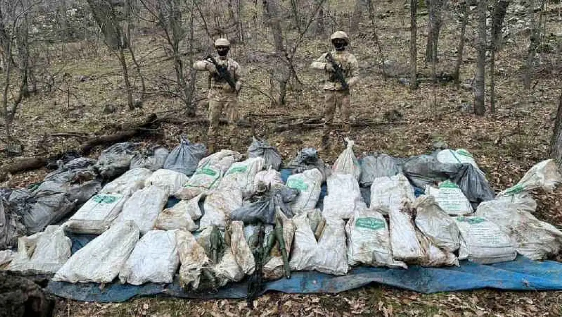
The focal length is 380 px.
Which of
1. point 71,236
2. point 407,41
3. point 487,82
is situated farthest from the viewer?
point 407,41

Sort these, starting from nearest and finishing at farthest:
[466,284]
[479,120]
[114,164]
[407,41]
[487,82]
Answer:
[466,284] < [114,164] < [479,120] < [487,82] < [407,41]

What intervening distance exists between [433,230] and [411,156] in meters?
1.82

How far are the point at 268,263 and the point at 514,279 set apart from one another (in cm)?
191

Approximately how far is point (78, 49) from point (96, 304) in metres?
14.8

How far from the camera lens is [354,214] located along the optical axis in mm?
3566

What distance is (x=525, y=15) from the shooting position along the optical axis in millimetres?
12398

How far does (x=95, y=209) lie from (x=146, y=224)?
58cm

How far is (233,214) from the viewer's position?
3629mm

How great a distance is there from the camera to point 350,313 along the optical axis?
2771 millimetres

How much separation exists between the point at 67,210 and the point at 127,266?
1.53 metres

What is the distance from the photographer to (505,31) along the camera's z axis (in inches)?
471

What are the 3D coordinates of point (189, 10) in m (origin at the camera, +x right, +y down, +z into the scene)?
(-2.10, -3.38, 8.57)

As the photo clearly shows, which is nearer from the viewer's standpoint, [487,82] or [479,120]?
[479,120]

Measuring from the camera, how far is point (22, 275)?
10.3 ft

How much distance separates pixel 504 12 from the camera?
897 centimetres

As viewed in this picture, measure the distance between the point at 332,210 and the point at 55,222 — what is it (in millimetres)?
2954

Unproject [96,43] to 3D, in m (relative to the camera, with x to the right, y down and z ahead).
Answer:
(-7.35, -4.56, 14.94)

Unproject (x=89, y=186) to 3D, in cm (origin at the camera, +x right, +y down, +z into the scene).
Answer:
(-231, 34, 452)

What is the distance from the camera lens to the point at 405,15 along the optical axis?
48.9ft

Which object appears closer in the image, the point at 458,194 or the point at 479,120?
the point at 458,194

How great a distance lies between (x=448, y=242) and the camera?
3172mm

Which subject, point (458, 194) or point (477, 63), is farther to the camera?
point (477, 63)
